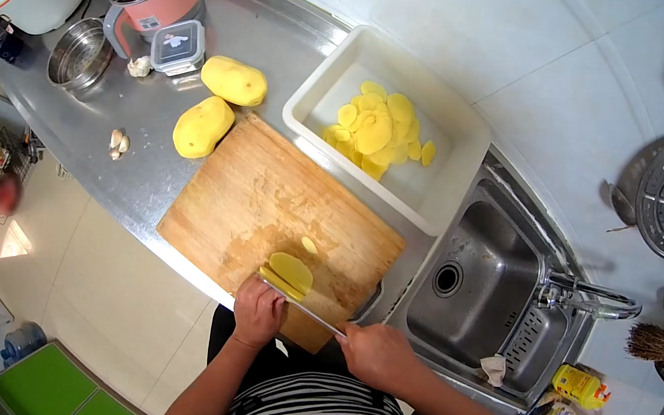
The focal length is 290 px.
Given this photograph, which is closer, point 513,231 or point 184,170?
point 184,170

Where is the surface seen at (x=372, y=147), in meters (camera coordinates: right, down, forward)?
(0.070, -0.101, 0.480)

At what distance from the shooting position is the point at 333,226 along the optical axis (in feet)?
1.56

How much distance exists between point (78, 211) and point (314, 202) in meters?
1.22

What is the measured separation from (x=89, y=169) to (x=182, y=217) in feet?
0.77

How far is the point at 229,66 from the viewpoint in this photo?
403 millimetres

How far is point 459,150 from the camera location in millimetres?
530

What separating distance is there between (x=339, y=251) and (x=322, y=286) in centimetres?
6.5

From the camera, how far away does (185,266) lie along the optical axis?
1.420 ft

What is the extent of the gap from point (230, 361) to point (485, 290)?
2.484ft

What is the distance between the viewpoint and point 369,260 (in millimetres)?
488

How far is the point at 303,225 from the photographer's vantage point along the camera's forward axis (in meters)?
0.47

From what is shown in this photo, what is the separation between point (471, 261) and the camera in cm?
78.1

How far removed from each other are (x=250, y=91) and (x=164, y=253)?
0.31 meters

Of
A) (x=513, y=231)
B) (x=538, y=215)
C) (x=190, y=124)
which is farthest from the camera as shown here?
(x=513, y=231)

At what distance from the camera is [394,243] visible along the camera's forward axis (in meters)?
0.50

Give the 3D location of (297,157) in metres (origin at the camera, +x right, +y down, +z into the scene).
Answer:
(-0.056, -0.082, 0.466)

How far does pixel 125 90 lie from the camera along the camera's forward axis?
42.1cm

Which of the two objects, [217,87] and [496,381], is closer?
[217,87]

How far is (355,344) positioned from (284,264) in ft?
0.61

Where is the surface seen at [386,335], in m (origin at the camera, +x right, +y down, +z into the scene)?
(0.068, 0.155, 0.322)

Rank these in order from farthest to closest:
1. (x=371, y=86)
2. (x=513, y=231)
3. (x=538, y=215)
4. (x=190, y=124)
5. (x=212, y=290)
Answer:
(x=513, y=231)
(x=538, y=215)
(x=371, y=86)
(x=212, y=290)
(x=190, y=124)

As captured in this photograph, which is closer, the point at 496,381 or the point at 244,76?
the point at 244,76
